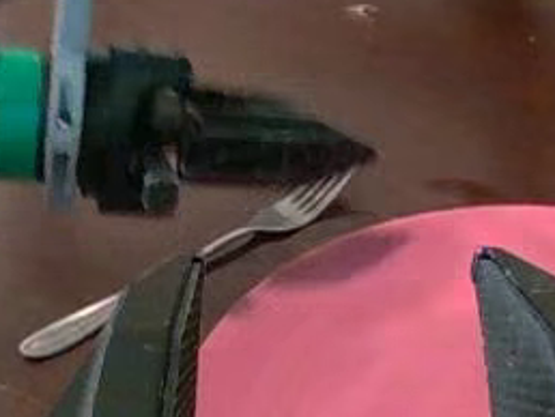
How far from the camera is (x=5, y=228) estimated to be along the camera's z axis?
0.439m

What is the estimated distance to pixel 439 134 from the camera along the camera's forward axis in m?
0.439

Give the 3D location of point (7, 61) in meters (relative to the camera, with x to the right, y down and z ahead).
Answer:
(-0.091, -0.050, 0.288)

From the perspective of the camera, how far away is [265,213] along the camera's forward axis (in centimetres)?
40.1

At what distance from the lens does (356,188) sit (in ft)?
1.347

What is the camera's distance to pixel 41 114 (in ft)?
0.936

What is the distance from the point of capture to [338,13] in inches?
23.05

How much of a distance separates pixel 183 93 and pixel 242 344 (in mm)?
90

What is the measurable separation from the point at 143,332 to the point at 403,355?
0.748ft

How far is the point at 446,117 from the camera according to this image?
45.1 cm

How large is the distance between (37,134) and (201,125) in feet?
0.179

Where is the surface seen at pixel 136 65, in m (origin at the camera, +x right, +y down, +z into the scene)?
(-0.048, -0.049, 0.296)

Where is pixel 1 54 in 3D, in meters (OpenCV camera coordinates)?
(-0.094, -0.052, 0.290)

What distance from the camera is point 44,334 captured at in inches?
14.13

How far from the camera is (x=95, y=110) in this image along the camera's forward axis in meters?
0.288
